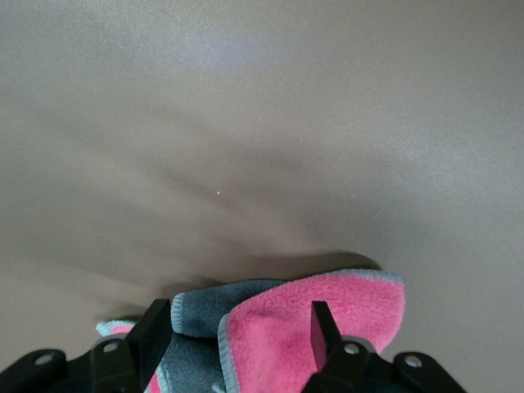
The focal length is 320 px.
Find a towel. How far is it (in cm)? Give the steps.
Position in the image: (264, 341)
Edges: (220, 355), (403, 310)
Size in the image = √((403 − 220)² + (355 − 310)²) = 188 px
Physical size ≈ 9.9 cm
Distance = focal length × physical size / size in the image = 320 × 9.9 / 188 = 16.9 cm
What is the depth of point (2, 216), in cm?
17.4
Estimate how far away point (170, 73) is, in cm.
15.8
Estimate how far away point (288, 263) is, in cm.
19.0
